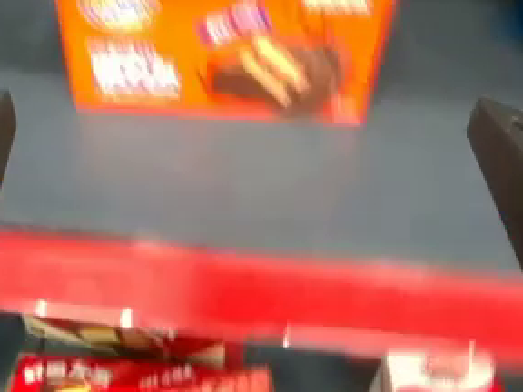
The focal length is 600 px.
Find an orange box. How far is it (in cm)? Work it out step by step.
Position in the image: (226, 22)
Opposite edges: (59, 17), (389, 24)
Apparent size = sqrt((389 - 59)**2 + (24 - 17)**2) = 330 px
True size ~ 17.8 cm
Distance = focal length * true size / apparent size = 600 * 17.8 / 330 = 32.4 cm
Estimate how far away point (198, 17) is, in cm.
32.0
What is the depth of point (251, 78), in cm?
34.7
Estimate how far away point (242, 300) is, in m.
0.294
